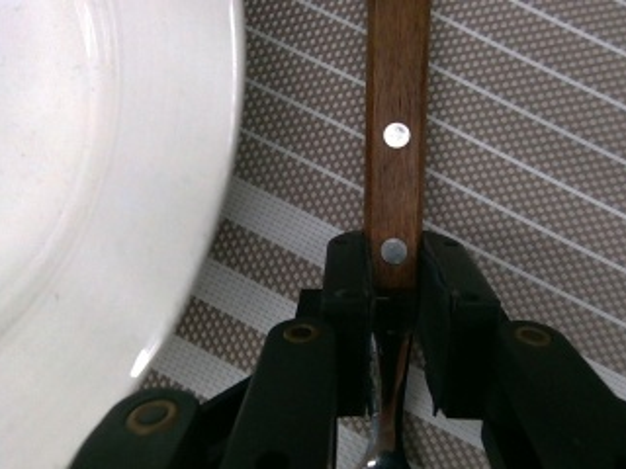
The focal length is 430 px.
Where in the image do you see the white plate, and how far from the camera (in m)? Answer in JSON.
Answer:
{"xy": [61, 196], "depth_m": 0.116}

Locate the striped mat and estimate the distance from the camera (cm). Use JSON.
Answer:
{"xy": [570, 167], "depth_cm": 10.9}

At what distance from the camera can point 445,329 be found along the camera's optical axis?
73 millimetres

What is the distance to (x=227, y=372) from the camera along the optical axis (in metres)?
0.118

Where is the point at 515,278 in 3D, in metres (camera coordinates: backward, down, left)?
(-0.110, 0.012, -0.055)

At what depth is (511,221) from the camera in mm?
110

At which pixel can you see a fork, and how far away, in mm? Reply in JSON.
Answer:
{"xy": [396, 147], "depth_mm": 88}

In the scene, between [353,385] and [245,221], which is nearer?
[353,385]

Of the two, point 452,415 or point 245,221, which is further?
point 245,221

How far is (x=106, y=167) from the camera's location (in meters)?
0.103

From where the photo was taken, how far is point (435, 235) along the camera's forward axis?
0.098m

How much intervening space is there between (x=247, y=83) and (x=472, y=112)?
0.207 feet

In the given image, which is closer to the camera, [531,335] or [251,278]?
[531,335]

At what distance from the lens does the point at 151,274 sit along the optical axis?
3.41 inches

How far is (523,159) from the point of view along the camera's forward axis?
0.111 metres

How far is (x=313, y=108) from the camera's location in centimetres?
11.8

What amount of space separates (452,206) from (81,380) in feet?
0.312

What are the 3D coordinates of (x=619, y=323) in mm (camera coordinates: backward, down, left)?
(-106, 24, -82)

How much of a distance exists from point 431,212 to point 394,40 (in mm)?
46

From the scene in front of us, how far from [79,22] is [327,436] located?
0.117 metres
